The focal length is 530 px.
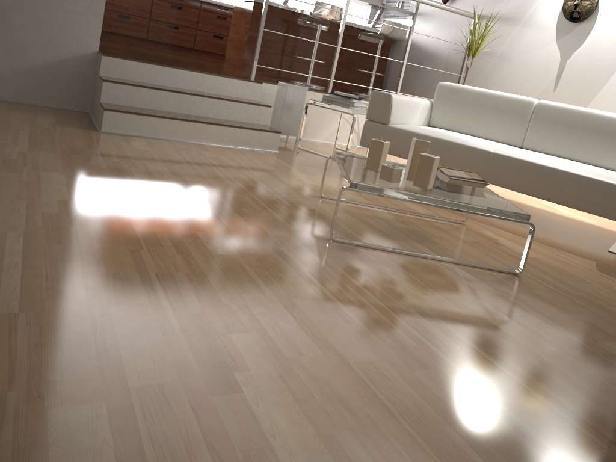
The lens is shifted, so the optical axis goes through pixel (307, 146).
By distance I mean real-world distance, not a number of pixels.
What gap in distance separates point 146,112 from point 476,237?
213cm

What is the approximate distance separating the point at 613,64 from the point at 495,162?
178cm

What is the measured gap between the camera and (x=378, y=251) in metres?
2.04

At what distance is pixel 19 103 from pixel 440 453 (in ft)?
11.8

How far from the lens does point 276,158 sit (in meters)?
3.55

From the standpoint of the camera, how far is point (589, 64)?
4240 mm

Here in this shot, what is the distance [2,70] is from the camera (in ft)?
11.7

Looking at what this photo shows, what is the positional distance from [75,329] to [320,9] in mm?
4558

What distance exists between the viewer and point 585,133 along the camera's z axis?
3331mm

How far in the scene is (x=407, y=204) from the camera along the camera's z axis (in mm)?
2979

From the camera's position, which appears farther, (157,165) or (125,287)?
(157,165)

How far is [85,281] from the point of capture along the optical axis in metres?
1.34

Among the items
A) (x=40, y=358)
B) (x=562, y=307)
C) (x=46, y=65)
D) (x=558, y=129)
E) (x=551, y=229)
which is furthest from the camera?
(x=46, y=65)

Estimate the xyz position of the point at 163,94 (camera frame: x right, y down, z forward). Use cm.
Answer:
(-98, -36, 360)

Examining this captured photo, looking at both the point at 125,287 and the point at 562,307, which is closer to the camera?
the point at 125,287

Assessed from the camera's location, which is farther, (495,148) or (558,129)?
(558,129)

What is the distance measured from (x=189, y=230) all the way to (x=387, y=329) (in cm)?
80

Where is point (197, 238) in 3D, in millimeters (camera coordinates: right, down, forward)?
(-377, 312, 1790)

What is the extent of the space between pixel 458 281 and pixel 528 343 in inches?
16.0

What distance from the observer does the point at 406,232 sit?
239cm

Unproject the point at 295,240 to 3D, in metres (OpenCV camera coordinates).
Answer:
(-0.05, 0.35, 1.98)

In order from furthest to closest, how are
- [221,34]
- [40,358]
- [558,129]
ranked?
[221,34] → [558,129] → [40,358]

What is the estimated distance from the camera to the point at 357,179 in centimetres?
207
